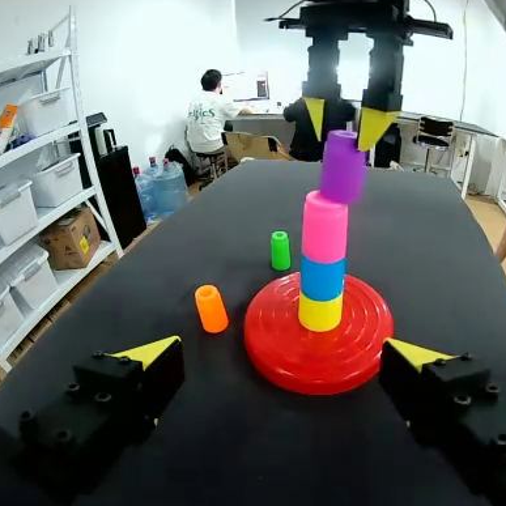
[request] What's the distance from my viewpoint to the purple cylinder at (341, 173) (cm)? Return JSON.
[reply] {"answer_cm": 20}
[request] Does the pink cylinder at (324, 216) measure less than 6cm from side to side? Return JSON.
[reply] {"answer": true}
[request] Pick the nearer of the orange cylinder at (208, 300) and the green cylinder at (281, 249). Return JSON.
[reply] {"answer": "orange cylinder"}
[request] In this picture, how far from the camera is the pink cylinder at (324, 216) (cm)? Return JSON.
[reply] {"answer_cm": 21}
